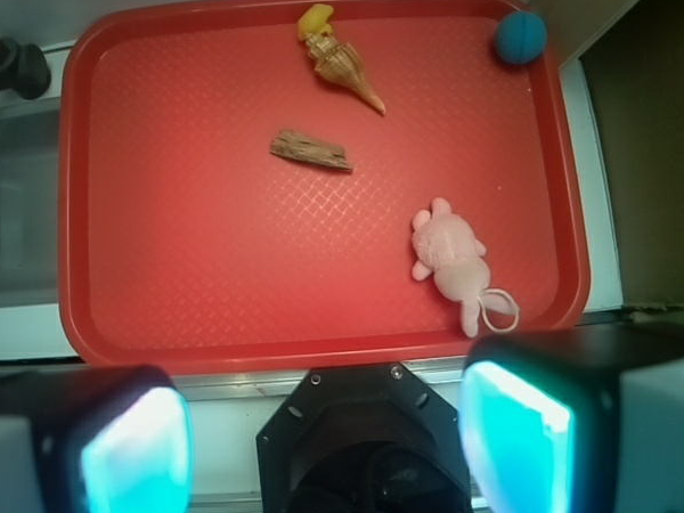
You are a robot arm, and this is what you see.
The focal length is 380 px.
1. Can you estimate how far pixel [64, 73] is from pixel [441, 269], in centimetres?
36.6
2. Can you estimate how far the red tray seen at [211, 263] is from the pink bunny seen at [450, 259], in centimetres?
19.4
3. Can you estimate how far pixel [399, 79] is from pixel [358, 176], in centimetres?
9.5
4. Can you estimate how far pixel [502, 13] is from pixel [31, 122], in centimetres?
44.8
